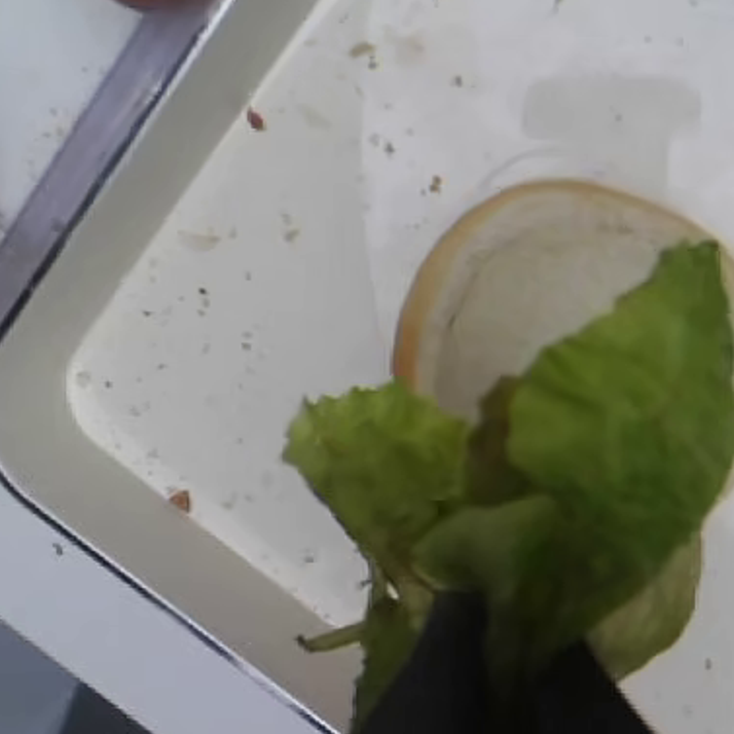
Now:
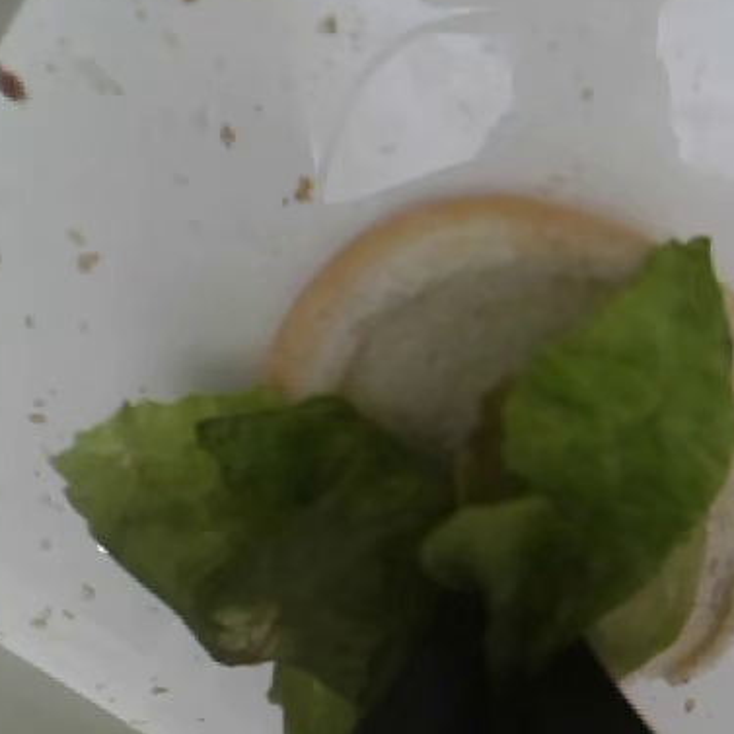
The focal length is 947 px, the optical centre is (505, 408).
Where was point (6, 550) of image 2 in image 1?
[213, 448]
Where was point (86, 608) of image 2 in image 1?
[264, 494]
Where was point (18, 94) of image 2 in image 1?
[259, 126]
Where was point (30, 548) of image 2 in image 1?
[229, 446]
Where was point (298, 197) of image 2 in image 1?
[431, 189]
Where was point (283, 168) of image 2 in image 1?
[422, 170]
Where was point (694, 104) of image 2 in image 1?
[686, 122]
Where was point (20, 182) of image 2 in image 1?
[254, 182]
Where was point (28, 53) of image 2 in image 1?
[269, 101]
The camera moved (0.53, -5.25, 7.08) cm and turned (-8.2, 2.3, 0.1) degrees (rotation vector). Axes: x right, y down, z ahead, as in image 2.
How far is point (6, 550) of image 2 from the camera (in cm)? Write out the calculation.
Match in image 1: (213, 448)
Lens distortion: small
Corrected for the turn = (213, 448) rotated by (8.2, -2.3, -0.1) degrees = (169, 312)
Disparity in y = 312 − 550 = -238 px
Pixels from centre = 312 − 408 = -96 px
Depth = (focal length × move down − pixels from centre × move ahead) ÷ disparity = (947 × (-5.25) − (-96) × 7.08) ÷ (-238) = (-4971.75 − (-679.68)) ÷ (-238) = -4292.07 ÷ (-238) = 18.0 cm
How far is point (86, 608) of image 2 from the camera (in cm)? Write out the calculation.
Match in image 1: (264, 494)
Lens distortion: small
Corrected for the turn = (264, 494) rotated by (8.2, -2.3, -0.1) degrees = (224, 359)
Disparity in y = 359 − 608 = -249 px
Pixels from centre = 359 − 408 = -49 px
Depth = (focal length × move down − pixels from centre × move ahead) ÷ disparity = (947 × (-5.25) − (-49) × 7.08) ÷ (-249) = (-4971.75 − (-346.92)) ÷ (-249) = -4624.83 ÷ (-249) = 18.6 cm
